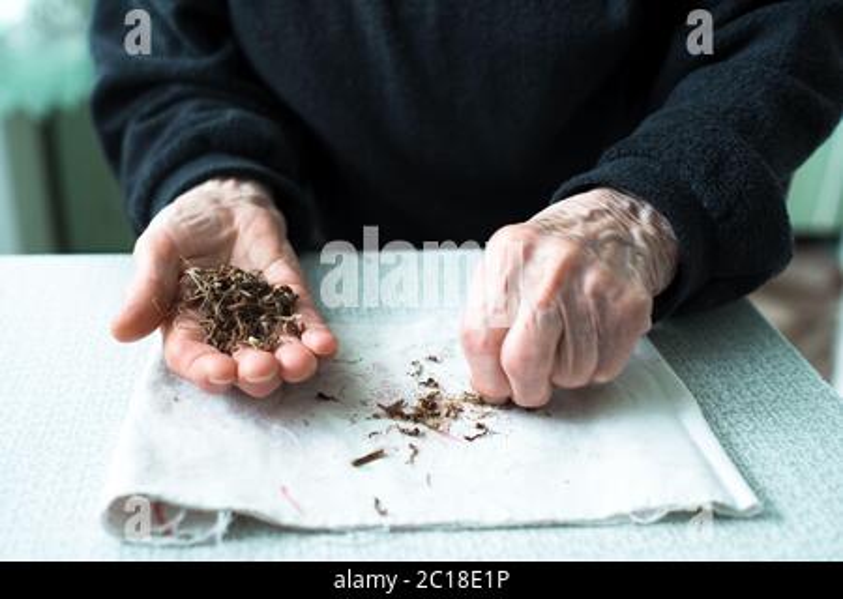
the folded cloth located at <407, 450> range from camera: 80.7 cm
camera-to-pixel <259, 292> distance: 90.0 cm
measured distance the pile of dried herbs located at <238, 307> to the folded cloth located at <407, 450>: 15.4 cm
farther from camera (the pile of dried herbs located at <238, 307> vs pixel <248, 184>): Pixel <248, 184>
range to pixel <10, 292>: 99.7 cm
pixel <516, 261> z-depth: 84.6 cm
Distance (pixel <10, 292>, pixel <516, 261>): 38.6 cm
